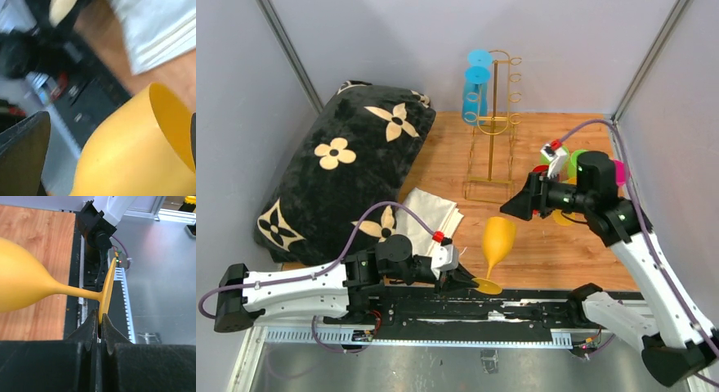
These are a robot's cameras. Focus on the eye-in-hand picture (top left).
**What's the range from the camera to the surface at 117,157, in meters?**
About 0.205m from the camera.

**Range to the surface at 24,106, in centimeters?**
Roughly 71.7cm from the viewpoint.

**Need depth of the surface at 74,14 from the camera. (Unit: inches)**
Depth: 18.4in.

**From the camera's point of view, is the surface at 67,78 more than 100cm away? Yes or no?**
No.

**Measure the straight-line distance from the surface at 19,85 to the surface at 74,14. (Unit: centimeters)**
It's about 32.3cm.

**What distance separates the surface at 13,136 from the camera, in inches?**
That's 4.5in.

